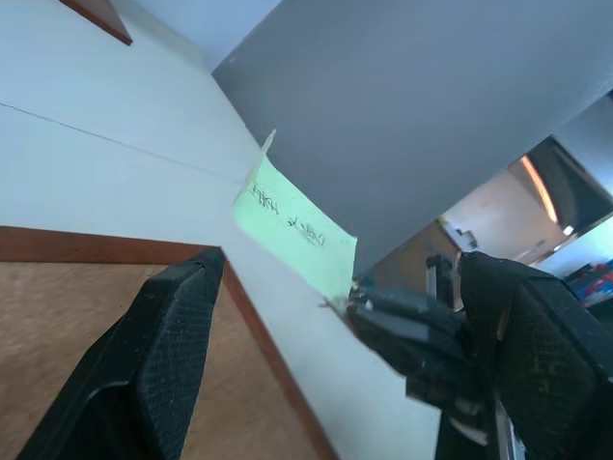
<question>I want to know how far pixel (65,340) is from pixel (192,317). Answer in centimetres. Round it. Format: JSON</question>
<answer>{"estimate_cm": 12}</answer>
<question>Which of pixel (431,393) and pixel (76,372) is at the greater distance from the camera? Format: JSON</question>
<answer>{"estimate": "pixel (431,393)"}</answer>
<question>Please compute the straight-line distance between pixel (431,393) and pixel (443,373). Answer in centimetres. Round it. Format: JSON</question>
<answer>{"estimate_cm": 1}</answer>
<question>How far from the camera would you say pixel (47,309) is in centimetres? Round it. Format: JSON</question>
<answer>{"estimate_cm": 16}</answer>
<question>Under 4 cm from the camera, pixel (192,317)? Format: JSON</question>
<answer>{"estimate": false}</answer>
<question>What's the depth of pixel (65,340) in this frame in centimetres? Round it. Format: JSON</question>
<answer>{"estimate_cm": 16}</answer>
<question>camera to pixel (443,373) distance pls
Answer in centimetres. Round it. Format: JSON</question>
<answer>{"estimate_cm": 15}</answer>
